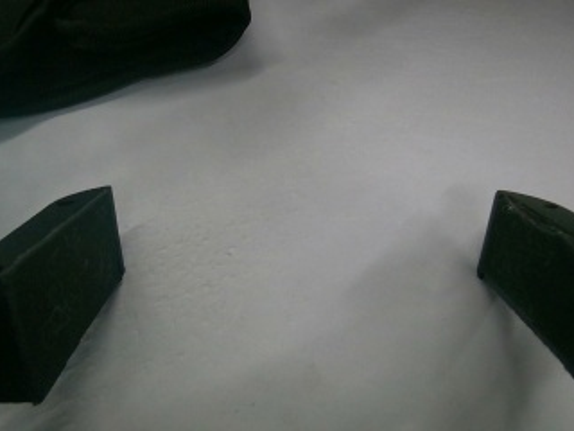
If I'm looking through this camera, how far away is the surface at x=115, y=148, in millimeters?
Somewhere near 109mm.
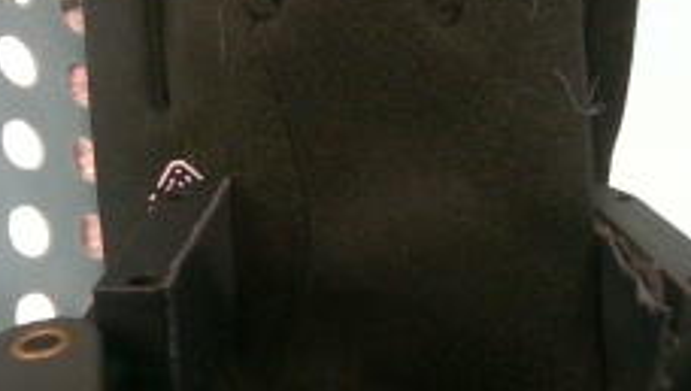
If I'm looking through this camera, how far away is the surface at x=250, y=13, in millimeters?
Somewhere near 93mm.
